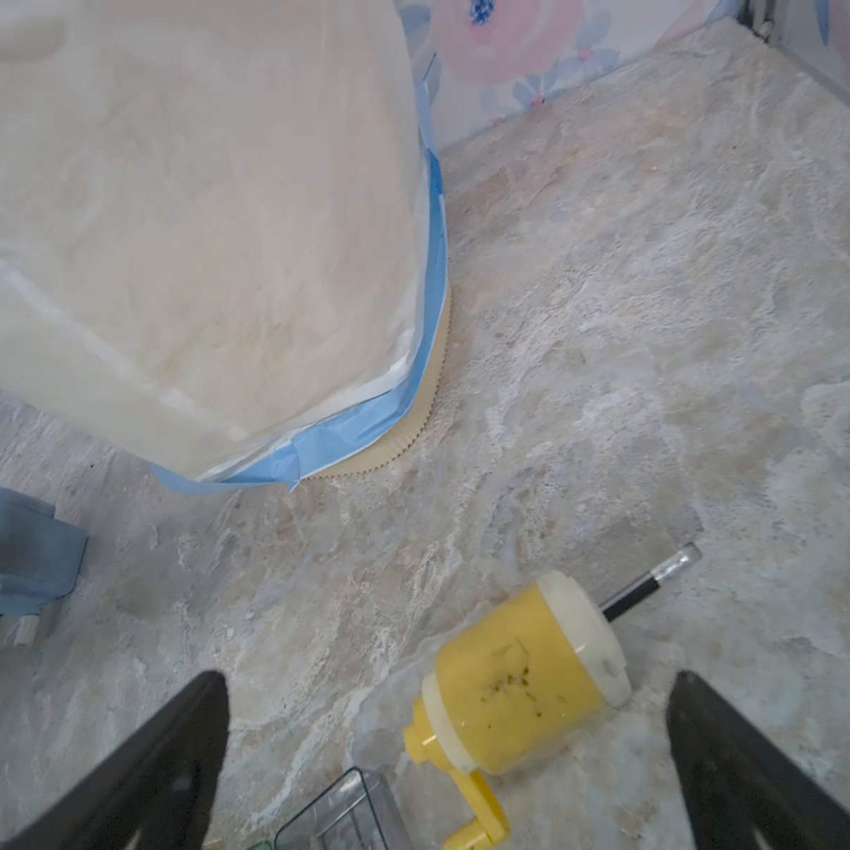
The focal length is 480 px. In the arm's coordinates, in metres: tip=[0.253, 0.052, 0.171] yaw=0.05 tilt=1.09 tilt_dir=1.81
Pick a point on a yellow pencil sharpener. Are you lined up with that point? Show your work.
Yellow pencil sharpener: at (518, 692)
Going straight down, the gripper lands at: (547, 730)
Error right in the image ≈ -0.007 m
Error up in the image ≈ 0.010 m
Image right, in the arm's axes = (cos(yaw), sin(yaw)) = (cos(0.05), sin(0.05)) = (0.999, 0.050)
Image up, in the arm's axes = (-sin(yaw), cos(yaw)) = (-0.050, 0.999)
Move = error right × image right + error up × image up = -0.007 × (0.999, 0.050) + 0.010 × (-0.050, 0.999) = (-0.007, 0.010) m
Goal = tip + move = (0.253, 0.052) + (-0.007, 0.010) = (0.246, 0.062) m
Distance to move = √((-0.007)² + 0.010²) = 0.012 m
Lined up (within 0.02 m)? 0.012 < 0.02, so yes
